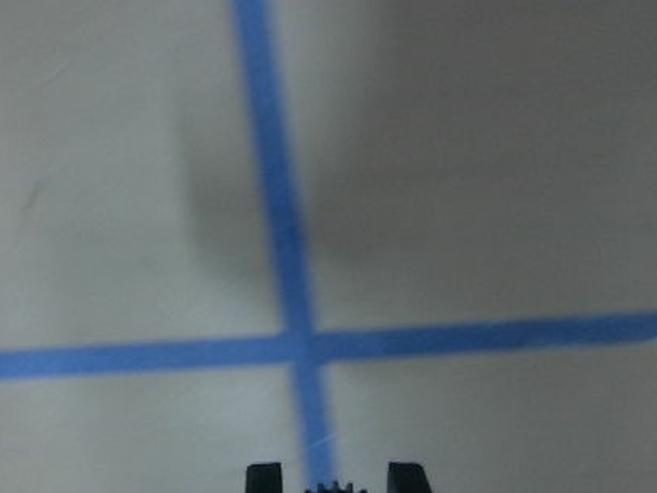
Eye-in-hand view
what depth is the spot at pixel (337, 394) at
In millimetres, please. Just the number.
233
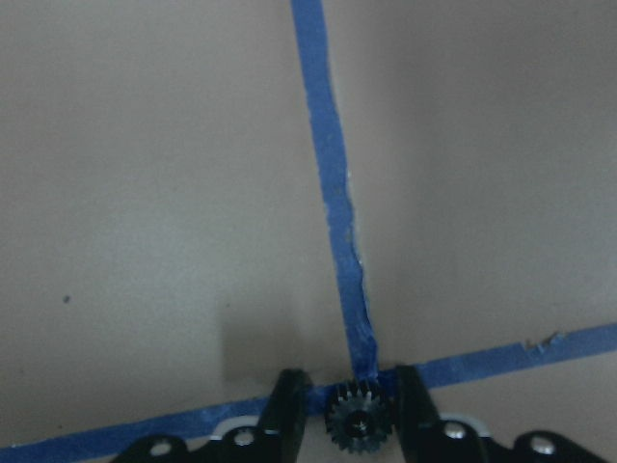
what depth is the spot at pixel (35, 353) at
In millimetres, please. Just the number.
149
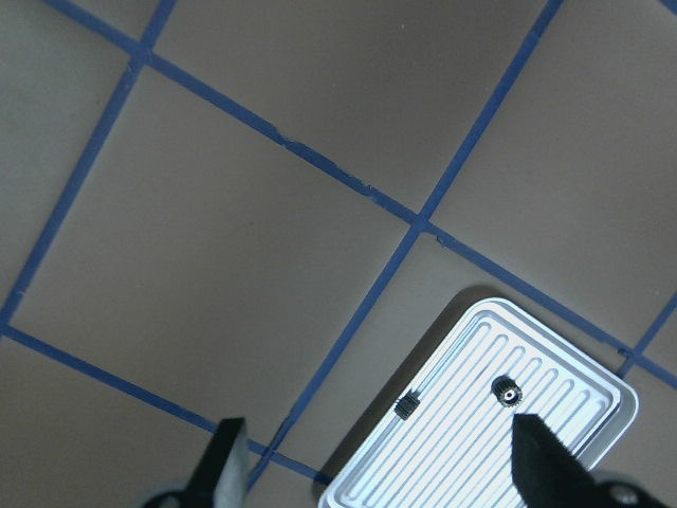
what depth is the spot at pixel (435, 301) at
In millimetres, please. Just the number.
411
